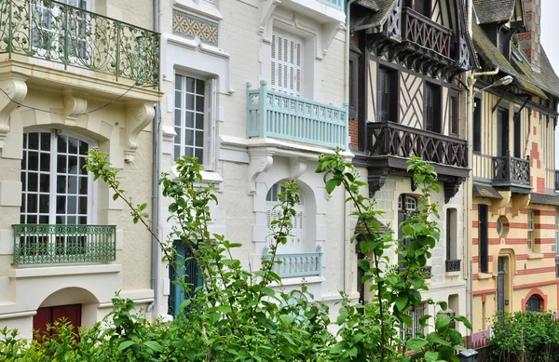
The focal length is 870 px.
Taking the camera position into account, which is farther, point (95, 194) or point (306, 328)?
point (95, 194)

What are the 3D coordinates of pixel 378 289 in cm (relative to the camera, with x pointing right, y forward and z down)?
(75, 657, 83)

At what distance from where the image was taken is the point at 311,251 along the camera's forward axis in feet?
57.3

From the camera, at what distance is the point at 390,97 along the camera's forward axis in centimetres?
2058

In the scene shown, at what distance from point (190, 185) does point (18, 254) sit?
3904mm

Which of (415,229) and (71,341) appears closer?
(415,229)

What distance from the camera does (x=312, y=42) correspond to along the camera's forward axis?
17.4 metres

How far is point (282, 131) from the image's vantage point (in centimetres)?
1586

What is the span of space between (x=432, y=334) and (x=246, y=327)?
57.8 inches

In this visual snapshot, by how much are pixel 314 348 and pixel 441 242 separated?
623 inches

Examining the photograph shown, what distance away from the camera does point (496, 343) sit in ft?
68.8

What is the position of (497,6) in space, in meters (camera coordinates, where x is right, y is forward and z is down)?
(6.71, 26.77, -5.38)

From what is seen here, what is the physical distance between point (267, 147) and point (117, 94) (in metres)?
3.83

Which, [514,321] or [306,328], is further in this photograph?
[514,321]

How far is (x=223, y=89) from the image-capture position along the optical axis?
15156mm

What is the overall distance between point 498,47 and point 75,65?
18.1m

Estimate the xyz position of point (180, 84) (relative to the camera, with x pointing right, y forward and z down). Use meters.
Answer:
(-1.68, 14.70, -1.64)

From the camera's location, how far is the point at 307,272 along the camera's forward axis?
16953mm

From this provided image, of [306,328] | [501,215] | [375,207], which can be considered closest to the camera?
[306,328]

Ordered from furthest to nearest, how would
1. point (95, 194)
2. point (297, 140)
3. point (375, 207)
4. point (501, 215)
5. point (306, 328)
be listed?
point (501, 215) → point (375, 207) → point (297, 140) → point (95, 194) → point (306, 328)

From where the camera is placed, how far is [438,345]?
6395 millimetres

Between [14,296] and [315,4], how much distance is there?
851 centimetres

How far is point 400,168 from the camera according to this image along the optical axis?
19.8m
